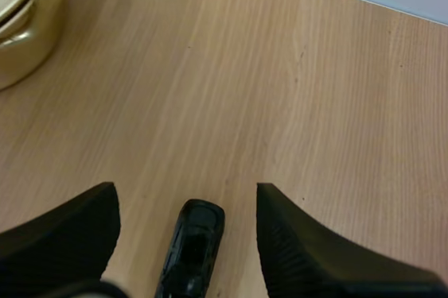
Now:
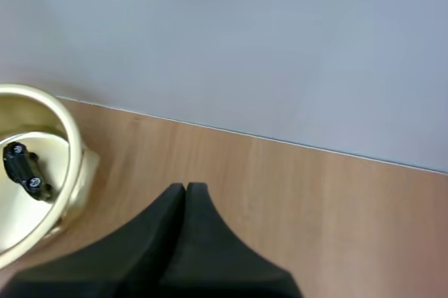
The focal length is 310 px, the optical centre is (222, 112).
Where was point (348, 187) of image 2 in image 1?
[416, 54]
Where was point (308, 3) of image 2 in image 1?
out of view
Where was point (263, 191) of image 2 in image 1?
[317, 46]
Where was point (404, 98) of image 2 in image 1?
out of view
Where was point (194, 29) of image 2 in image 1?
out of view
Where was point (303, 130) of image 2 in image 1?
out of view
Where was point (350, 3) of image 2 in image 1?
out of view
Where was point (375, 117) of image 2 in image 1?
out of view
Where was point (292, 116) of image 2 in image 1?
out of view
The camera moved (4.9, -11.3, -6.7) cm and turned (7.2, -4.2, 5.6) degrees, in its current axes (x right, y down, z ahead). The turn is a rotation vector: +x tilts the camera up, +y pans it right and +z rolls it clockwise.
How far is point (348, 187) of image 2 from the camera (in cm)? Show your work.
In image 1: (416, 54)
Lens distortion: small
With the camera's turn undone = (416, 54) rotated by (-7.2, 4.2, -5.6) degrees = (440, 71)
Disparity in y = 71 - 187 = -116 px
Pixels from centre = 71 - 112 = -41 px
Depth = (focal length · move down - pixels from centre · move ahead) / disparity = (310 · (-11.3) - (-41) · (-6.7)) / (-116) = (-3503 - 274.7) / (-116) = -3777.7 / (-116) = 32.6 cm
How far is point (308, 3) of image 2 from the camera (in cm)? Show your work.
In image 1: out of view, so can't triangulate
Estimated depth ≈ 16.7 cm
